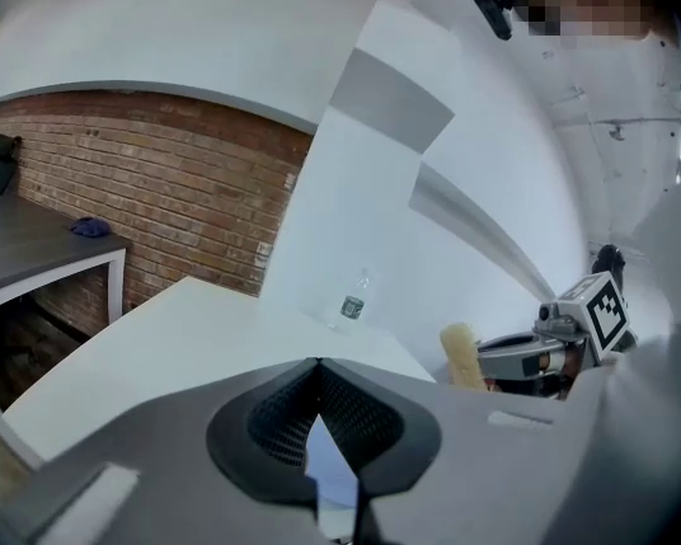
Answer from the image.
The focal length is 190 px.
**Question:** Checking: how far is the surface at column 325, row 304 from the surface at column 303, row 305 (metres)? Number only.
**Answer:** 0.083

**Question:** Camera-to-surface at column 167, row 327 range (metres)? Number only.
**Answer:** 0.280

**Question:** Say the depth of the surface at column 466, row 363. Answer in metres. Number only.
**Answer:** 0.162

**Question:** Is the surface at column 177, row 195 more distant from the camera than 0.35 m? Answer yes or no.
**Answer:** Yes.

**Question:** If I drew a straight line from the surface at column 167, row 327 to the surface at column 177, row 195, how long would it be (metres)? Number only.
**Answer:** 0.604

